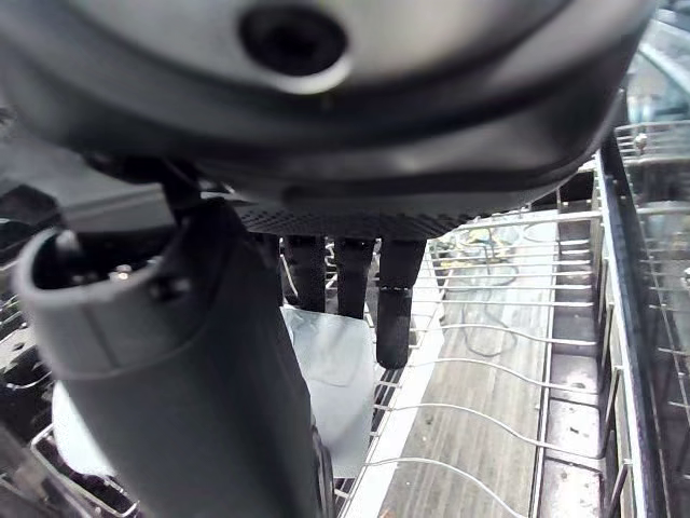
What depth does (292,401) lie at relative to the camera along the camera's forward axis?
7.3 cm

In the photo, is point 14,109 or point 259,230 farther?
point 259,230

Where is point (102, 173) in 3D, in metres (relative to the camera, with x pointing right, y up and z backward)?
(-0.036, 0.014, -0.048)

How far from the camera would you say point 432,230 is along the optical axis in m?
0.087

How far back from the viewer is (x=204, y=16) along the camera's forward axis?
0.128 feet

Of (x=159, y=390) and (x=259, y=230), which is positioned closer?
(x=159, y=390)

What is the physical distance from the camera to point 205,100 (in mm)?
45

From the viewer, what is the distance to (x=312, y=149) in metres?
0.052

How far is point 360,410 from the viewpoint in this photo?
127 mm

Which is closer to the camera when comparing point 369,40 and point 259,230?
point 369,40

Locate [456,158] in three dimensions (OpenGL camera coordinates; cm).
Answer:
(1.8, 1.8, -5.3)

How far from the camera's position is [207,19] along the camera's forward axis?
39 millimetres

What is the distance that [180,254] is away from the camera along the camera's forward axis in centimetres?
4.8

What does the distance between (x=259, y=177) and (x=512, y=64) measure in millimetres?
41

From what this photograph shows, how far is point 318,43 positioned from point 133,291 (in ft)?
0.136

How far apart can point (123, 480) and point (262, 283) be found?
4.0 centimetres

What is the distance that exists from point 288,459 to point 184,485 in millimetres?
20

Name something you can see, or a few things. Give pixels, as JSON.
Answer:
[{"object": "cup", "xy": [323, 366]}]
